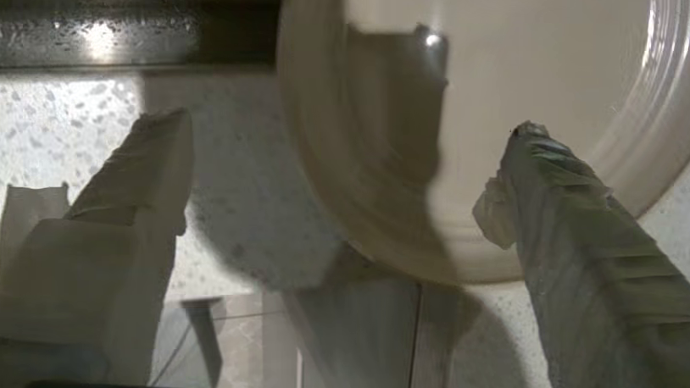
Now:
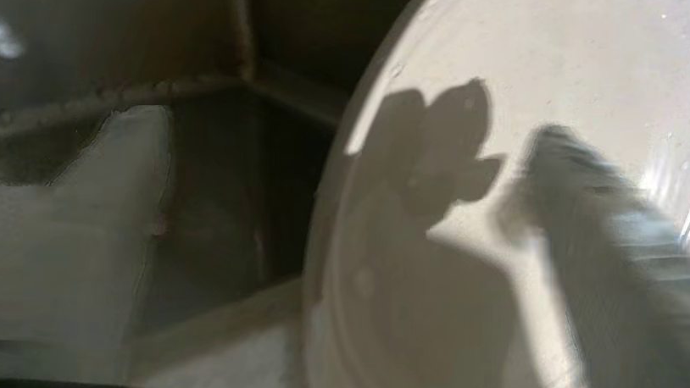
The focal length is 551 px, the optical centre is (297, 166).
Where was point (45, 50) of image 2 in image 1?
out of view
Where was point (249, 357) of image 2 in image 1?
[250, 90]
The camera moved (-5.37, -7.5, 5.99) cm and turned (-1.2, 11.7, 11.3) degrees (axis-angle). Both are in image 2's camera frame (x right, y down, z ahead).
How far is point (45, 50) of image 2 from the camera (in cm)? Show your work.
Match in image 1: out of view, so can't triangulate
Estimated depth: about 28.7 cm
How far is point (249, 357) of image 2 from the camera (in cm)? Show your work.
Match in image 1: (250, 90)
Lens distortion: small
With the camera's turn undone = (250, 90) rotated by (1.2, -11.7, -11.3) degrees = (117, 97)
Shift in y = 97 - 357 = -260 px
Pixels from centre = 97 - 166 = -69 px
Depth = (focal length * move down - pixels from centre * move ahead) / shift = (551 * (-7.5) - (-69) * 5.99) / (-260) = (-4132.5 - (-413.31)) / (-260) = -3719.19 / (-260) = 14.3 cm
